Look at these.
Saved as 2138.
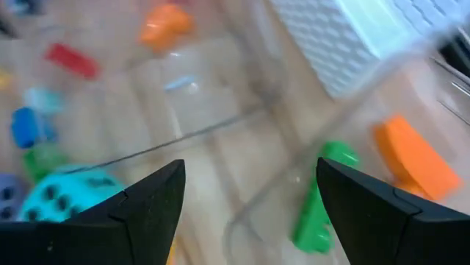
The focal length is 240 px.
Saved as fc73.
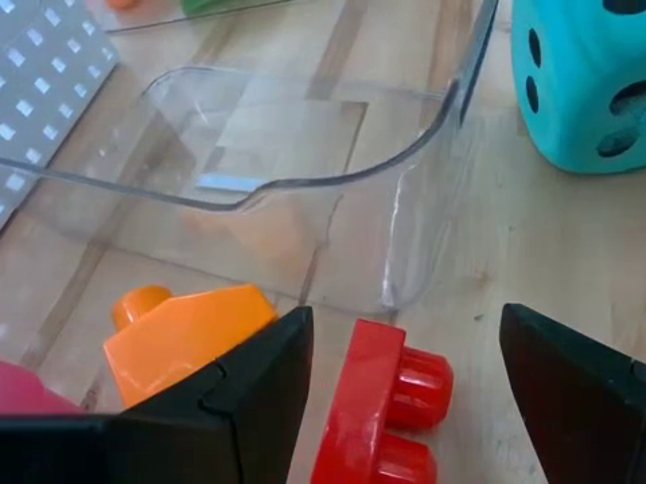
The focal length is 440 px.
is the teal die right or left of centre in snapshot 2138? left
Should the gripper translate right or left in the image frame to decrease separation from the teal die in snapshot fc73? right
